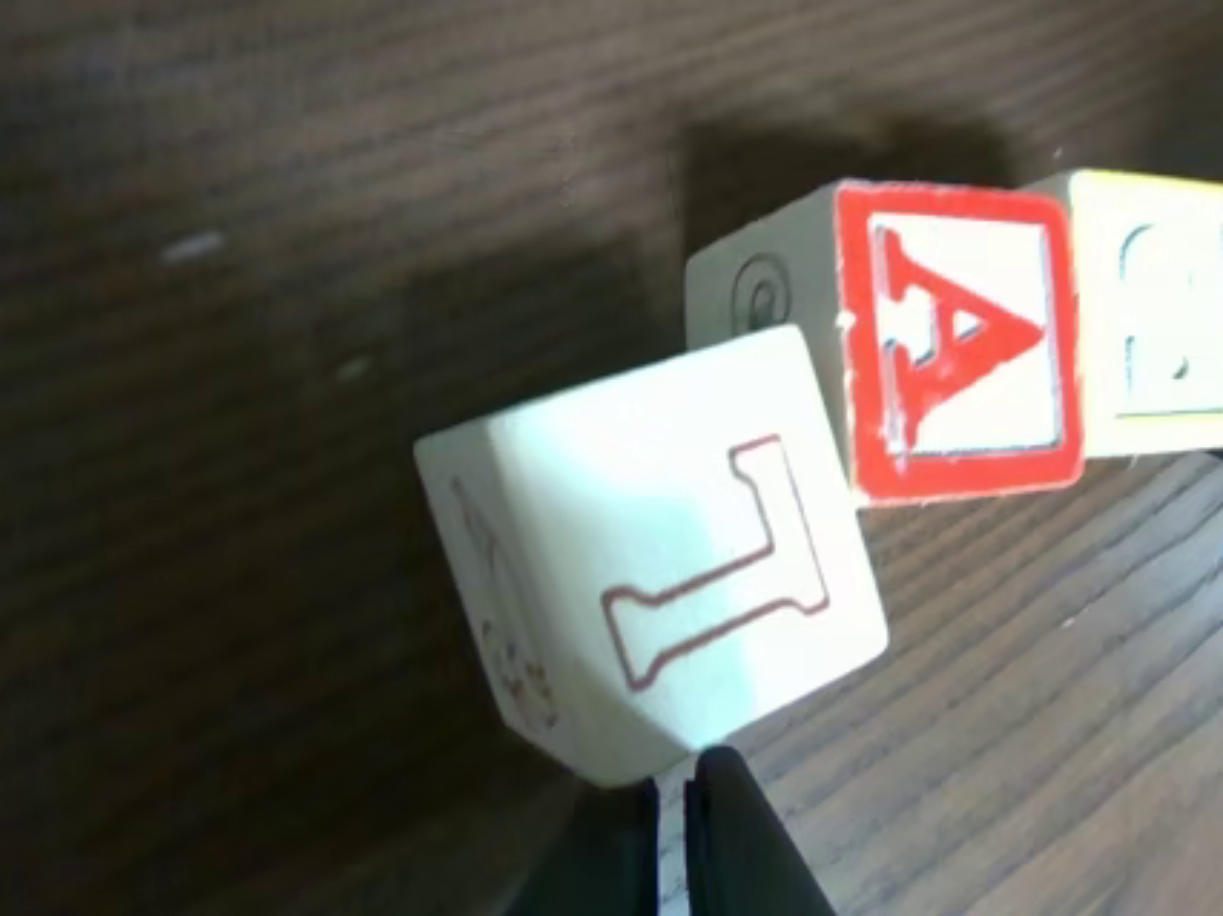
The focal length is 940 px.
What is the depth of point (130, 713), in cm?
8.3
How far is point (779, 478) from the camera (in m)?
0.08
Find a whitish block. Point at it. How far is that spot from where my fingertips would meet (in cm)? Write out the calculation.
Where the fingertips would meet: at (662, 794), depth ≈ 9.5 cm
Whitish block: at (1172, 386), depth ≈ 10.6 cm
Forward = object depth - fingertip depth = 10.6 - 9.5 = 1.1 cm
Right of the fingertips ≈ 5.8 cm
Down from the fingertips ≈ -4.3 cm
Total distance = sqrt(forward^2 + right^2 + down^2) = sqrt(1.1^2 + 5.8^2 + (-4.3)^2) = 7.3 cm
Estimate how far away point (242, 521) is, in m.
0.09
